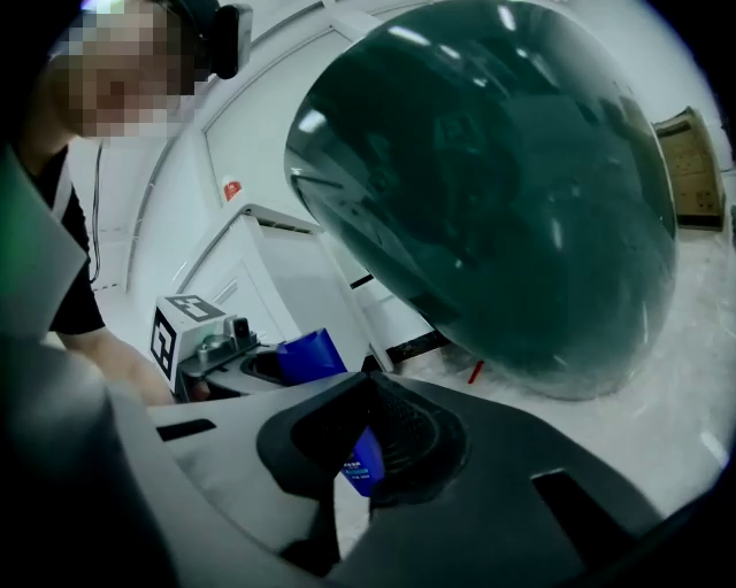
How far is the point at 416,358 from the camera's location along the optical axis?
0.83 meters

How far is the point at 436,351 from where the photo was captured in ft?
2.61

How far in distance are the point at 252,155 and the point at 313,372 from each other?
156.3 centimetres

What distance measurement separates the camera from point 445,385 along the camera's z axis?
1.879 feet

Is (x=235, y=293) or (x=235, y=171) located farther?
(x=235, y=171)

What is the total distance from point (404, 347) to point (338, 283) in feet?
1.51

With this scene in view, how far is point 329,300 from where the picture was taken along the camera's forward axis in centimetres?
64.9

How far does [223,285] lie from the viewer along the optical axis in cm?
37.8

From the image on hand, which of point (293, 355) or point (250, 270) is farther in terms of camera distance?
point (250, 270)

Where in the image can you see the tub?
(493, 185)

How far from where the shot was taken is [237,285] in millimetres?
373

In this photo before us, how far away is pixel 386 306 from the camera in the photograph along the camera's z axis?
829 mm

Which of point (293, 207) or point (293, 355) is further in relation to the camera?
point (293, 207)

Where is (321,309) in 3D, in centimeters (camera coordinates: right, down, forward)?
(-16.1, 6.6, 56.2)

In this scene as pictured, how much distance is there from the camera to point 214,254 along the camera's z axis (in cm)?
37.5

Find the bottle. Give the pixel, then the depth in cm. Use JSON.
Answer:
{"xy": [307, 354], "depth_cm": 12.4}

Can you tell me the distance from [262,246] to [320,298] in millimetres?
272

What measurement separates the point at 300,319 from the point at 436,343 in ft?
2.24

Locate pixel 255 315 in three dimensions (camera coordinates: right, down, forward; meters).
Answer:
(-0.283, 0.064, 0.385)
